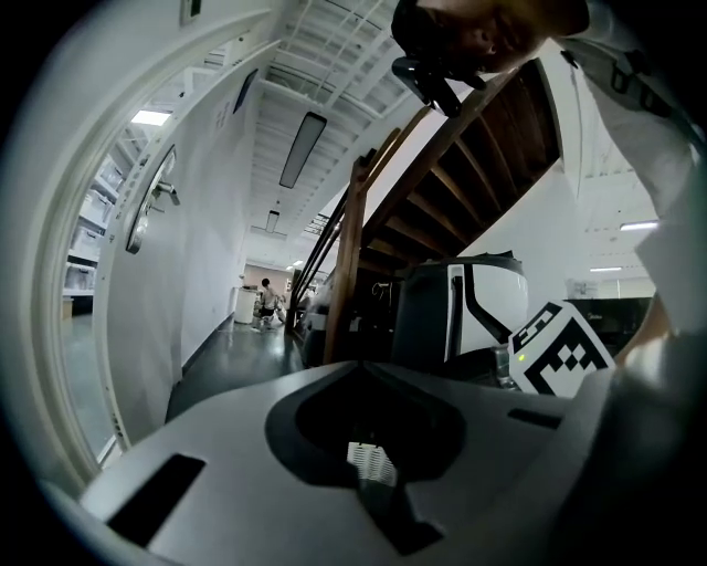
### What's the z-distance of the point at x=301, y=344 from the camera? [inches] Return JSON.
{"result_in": 97.9}

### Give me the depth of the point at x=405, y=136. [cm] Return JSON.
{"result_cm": 108.1}

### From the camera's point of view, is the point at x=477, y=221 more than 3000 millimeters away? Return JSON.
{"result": false}

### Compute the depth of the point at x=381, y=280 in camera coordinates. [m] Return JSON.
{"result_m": 1.895}

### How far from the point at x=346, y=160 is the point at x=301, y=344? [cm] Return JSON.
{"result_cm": 269.4}

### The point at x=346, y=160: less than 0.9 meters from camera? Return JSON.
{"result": false}

